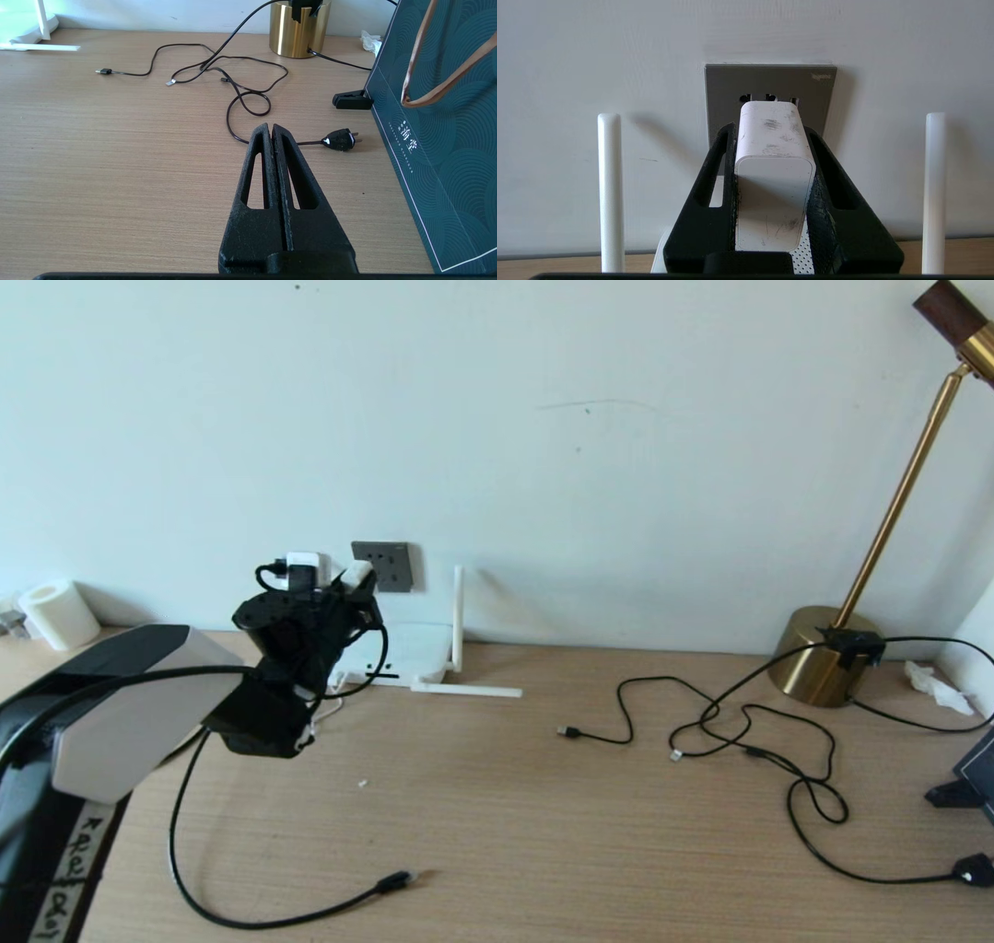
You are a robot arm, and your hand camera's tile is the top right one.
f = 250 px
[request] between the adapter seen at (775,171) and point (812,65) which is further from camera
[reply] Point (812,65).
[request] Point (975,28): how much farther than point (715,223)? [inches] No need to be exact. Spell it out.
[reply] Four inches.
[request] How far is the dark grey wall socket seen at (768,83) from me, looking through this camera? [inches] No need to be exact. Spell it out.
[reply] Seven inches.
